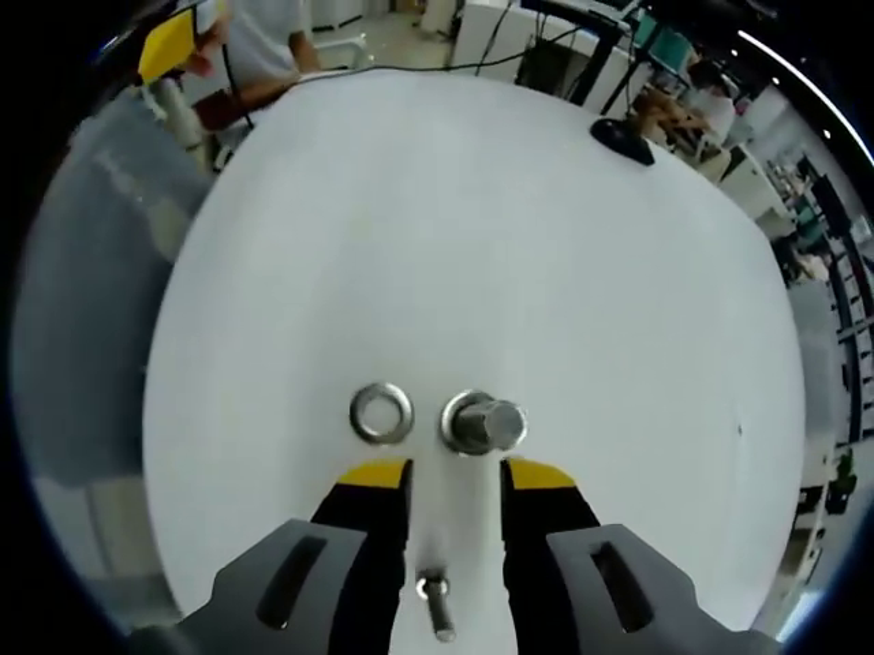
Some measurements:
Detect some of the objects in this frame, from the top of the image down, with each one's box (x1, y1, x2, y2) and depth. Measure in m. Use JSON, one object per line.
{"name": "black computer mouse", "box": [590, 119, 654, 166], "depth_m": 0.263}
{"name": "silver metal ring", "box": [350, 382, 414, 445], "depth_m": 0.157}
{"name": "silver metal ring", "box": [438, 390, 493, 456], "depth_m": 0.158}

